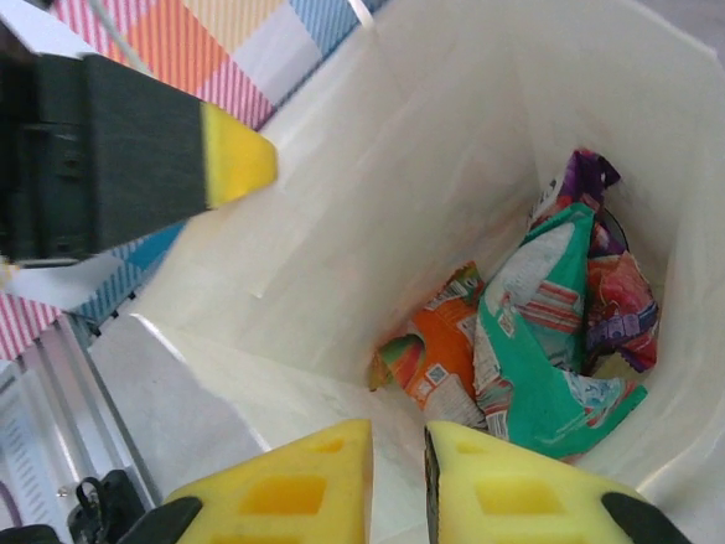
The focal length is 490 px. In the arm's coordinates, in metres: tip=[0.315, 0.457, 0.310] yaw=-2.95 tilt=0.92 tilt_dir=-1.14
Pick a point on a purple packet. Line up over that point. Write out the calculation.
Purple packet: at (620, 299)
Spot straight below the gripper: (523, 471)
Offset right in the picture: about 0.070 m
Offset up in the picture: about 0.084 m
Picture right, in the arm's axes = (cos(yaw), sin(yaw)) = (cos(-2.95), sin(-2.95)) = (-0.982, -0.190)
Picture up, in the arm's axes = (-sin(yaw), cos(yaw)) = (0.190, -0.982)
Move = offset right * picture right + offset up * picture up = 0.070 * (-0.982, -0.190) + 0.084 * (0.190, -0.982) = (-0.053, -0.096) m
Goal = tip + move = (0.315, 0.457) + (-0.053, -0.096) = (0.262, 0.361) m
Distance to move = sqrt((-0.053)^2 + (-0.096)^2) = 0.110 m
Already lined up (within 0.02 m)? 0.110 >= 0.02, so no
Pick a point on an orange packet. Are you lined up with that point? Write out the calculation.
Orange packet: at (434, 352)
Spot straight below the gripper: (523, 471)
Offset right in the picture: about -0.046 m
Offset up in the picture: about 0.076 m
Picture right, in the arm's axes = (cos(yaw), sin(yaw)) = (cos(-2.95), sin(-2.95)) = (-0.982, -0.190)
Picture up, in the arm's axes = (-sin(yaw), cos(yaw)) = (0.190, -0.982)
Move = offset right * picture right + offset up * picture up = -0.046 * (-0.982, -0.190) + 0.076 * (0.190, -0.982) = (0.060, -0.066) m
Goal = tip + move = (0.315, 0.457) + (0.060, -0.066) = (0.375, 0.391) m
Distance to move = sqrt(0.060^2 + (-0.066)^2) = 0.089 m
Lined up (within 0.02 m)? 0.089 >= 0.02, so no
